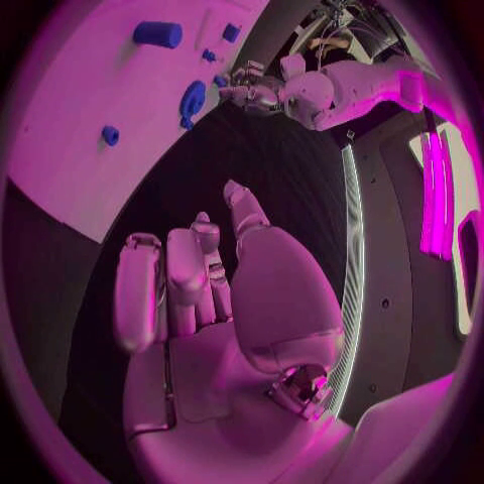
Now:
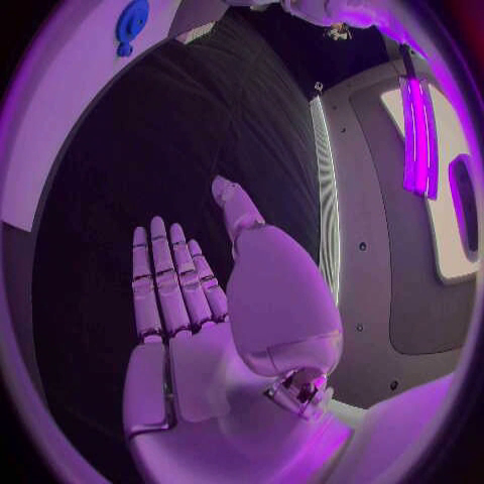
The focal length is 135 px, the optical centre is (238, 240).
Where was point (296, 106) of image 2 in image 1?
[328, 156]
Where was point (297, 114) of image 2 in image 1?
[329, 163]
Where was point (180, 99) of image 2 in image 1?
[223, 146]
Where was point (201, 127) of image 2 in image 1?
[239, 174]
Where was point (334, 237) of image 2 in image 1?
[357, 291]
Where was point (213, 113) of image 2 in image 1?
[250, 162]
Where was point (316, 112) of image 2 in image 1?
[347, 161]
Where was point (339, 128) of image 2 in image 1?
[369, 178]
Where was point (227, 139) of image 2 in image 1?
[261, 188]
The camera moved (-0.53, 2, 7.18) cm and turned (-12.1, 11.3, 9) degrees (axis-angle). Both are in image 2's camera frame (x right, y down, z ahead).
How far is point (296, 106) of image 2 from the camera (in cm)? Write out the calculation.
Same point in image 1: (328, 156)
Lens distortion: too large to triangulate
Estimated depth: about 130.7 cm
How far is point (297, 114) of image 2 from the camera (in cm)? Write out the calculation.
Same point in image 1: (329, 163)
Lens distortion: too large to triangulate
Estimated depth: about 128.9 cm
